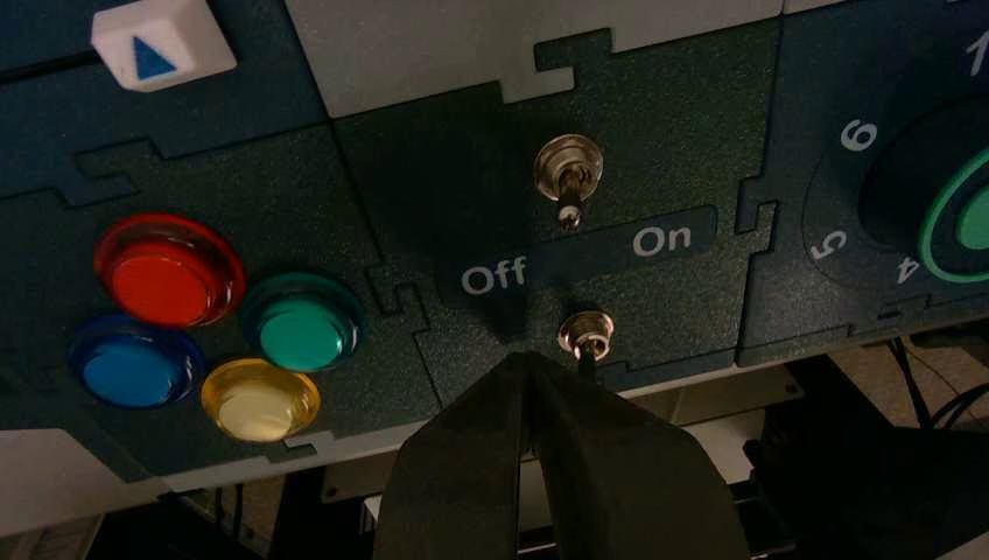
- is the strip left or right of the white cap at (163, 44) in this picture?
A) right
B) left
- A) right
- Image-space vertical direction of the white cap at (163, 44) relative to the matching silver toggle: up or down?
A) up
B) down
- A) up
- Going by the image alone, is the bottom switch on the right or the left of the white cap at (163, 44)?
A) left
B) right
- B) right
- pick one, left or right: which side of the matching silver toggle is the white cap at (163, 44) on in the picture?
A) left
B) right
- A) left
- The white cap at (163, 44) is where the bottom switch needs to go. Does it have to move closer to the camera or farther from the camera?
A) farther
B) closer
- B) closer
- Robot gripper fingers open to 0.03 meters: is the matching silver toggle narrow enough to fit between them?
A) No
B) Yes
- B) Yes
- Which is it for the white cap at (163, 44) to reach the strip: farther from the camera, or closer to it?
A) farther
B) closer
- A) farther
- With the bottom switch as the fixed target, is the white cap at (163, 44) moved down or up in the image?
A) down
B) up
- A) down
